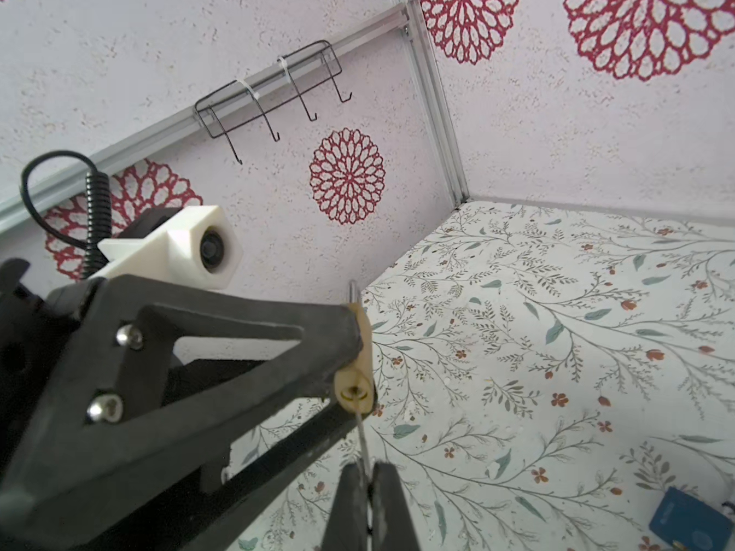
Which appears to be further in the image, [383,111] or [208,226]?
[383,111]

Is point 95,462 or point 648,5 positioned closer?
point 95,462

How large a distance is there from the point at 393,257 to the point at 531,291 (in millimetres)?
360

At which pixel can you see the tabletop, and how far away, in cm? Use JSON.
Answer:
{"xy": [588, 355], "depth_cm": 40.3}

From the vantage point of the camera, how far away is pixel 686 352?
361mm

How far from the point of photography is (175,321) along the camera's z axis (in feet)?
0.385

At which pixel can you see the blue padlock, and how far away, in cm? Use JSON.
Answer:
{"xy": [690, 527], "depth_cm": 25.5}

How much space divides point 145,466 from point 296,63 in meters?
0.629

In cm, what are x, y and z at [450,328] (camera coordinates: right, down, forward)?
(11.9, 7.1, 52.4)

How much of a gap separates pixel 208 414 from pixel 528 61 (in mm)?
688

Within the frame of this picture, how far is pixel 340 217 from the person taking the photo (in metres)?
0.731

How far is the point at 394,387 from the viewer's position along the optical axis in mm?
480

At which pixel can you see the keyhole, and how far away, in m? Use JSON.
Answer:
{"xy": [353, 393], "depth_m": 0.116}

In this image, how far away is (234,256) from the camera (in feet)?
0.655

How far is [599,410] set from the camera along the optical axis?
1.159 ft

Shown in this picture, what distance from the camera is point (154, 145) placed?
1.687 feet

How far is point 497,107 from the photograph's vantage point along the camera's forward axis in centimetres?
68.5

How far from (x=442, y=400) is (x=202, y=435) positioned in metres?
0.382

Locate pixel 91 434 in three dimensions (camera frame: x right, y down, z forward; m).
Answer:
(-0.064, 0.035, 0.086)

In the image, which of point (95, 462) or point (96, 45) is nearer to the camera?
point (95, 462)

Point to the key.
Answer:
[362,439]
